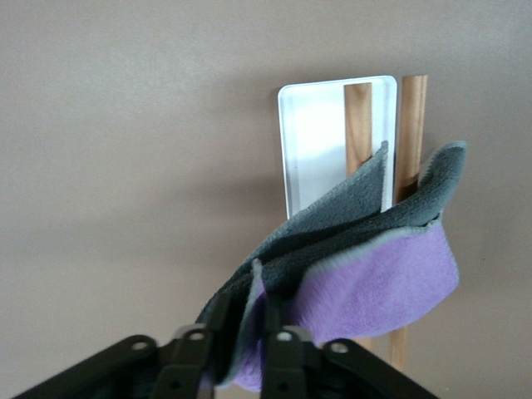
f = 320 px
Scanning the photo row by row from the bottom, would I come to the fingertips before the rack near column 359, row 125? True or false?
True.
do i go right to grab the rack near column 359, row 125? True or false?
True.
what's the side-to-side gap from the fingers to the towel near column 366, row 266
Right: 0.060 m.
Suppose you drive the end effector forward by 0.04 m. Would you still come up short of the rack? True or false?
False.
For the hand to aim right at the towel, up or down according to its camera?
Up.
